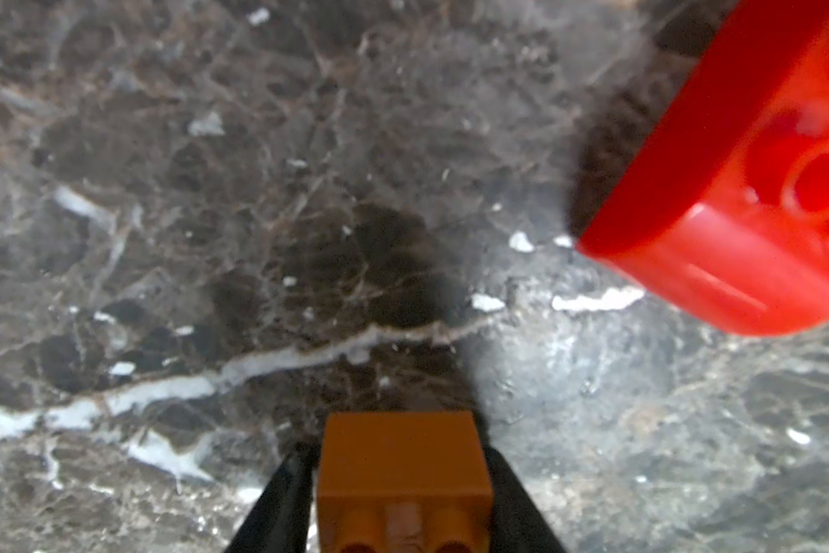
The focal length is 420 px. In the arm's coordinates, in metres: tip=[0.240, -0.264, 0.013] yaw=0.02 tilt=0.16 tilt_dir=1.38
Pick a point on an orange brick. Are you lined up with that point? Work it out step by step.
Orange brick: at (403, 469)
Spot straight below the gripper: (385, 466)
Offset right in the picture ≈ 0.003 m
Offset up in the picture ≈ 0.013 m
Picture right, in the arm's axes = (cos(yaw), sin(yaw)) = (cos(0.02), sin(0.02)) = (1.000, 0.020)
Picture up, in the arm's axes = (-sin(yaw), cos(yaw)) = (-0.020, 1.000)
Move = offset right × picture right + offset up × picture up = 0.003 × (1.000, 0.020) + 0.013 × (-0.020, 1.000) = (0.003, 0.013) m
Goal = tip + move = (0.240, -0.264) + (0.003, 0.013) = (0.243, -0.251) m
Distance to move = √(0.003² + 0.013²) = 0.013 m
Lined up (within 0.02 m)? 0.013 < 0.02, so yes
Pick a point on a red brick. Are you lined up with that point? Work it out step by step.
Red brick: at (791, 155)
Spot straight below the gripper: (385, 466)
Offset right in the picture ≈ 0.050 m
Offset up in the picture ≈ 0.069 m
Picture right, in the arm's axes = (cos(yaw), sin(yaw)) = (cos(0.02), sin(0.02)) = (1.000, 0.020)
Picture up, in the arm's axes = (-sin(yaw), cos(yaw)) = (-0.020, 1.000)
Move = offset right × picture right + offset up × picture up = 0.050 × (1.000, 0.020) + 0.069 × (-0.020, 1.000) = (0.049, 0.070) m
Goal = tip + move = (0.240, -0.264) + (0.049, 0.070) = (0.289, -0.194) m
Distance to move = √(0.049² + 0.070²) = 0.085 m
Lined up (within 0.02 m)? 0.085 ≥ 0.02, so no
